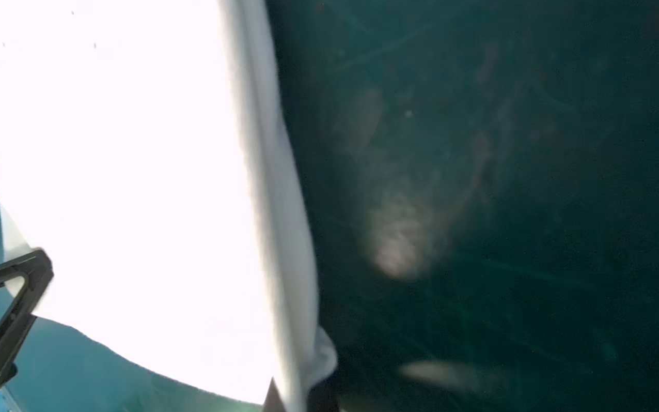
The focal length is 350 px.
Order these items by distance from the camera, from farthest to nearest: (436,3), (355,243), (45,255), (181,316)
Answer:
(45,255) > (181,316) > (355,243) > (436,3)

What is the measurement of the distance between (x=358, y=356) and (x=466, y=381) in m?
0.023

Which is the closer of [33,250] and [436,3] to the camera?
[436,3]

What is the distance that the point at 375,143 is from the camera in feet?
0.227

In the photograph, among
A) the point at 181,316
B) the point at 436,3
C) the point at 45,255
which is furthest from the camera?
the point at 45,255

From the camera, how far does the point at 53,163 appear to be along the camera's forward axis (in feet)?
0.403

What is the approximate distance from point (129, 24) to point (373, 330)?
8.8 cm

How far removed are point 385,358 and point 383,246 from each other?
2.6 centimetres

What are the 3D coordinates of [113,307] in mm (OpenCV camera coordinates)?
(-89, 39, 133)

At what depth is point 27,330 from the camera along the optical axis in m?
0.167

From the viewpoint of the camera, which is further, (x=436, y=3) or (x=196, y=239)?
(x=196, y=239)

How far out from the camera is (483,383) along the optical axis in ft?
0.237

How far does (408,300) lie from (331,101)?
4.1cm

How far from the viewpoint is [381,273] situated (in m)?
0.077

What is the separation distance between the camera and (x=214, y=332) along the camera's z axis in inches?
3.98

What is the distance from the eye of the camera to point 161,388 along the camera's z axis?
0.143m

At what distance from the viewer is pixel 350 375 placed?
89mm

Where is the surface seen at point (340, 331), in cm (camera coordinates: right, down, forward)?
(0.2, 2.8, 8.7)

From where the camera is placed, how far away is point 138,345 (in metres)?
0.131

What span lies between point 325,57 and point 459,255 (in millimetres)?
43

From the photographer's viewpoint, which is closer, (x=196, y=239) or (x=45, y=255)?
(x=196, y=239)

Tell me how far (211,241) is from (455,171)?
6.0 cm

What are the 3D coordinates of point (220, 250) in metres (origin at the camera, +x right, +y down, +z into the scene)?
(-0.029, 0.011, 0.088)
